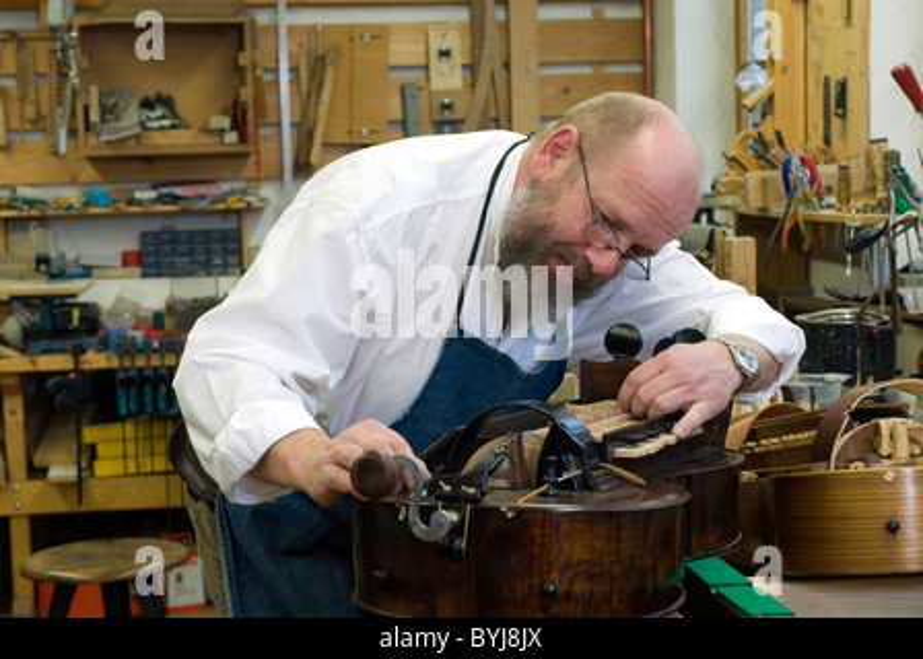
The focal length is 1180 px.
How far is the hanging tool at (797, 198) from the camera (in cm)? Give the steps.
Edges: (787, 147), (766, 266)
Real size across the line of sight ≈ 35.6 cm
Size in pixels = √((787 − 766)² + (266 − 147)²) = 121 px
Depth = focal length × real size ÷ size in pixels = 1180 × 35.6 ÷ 121 = 347.2 cm
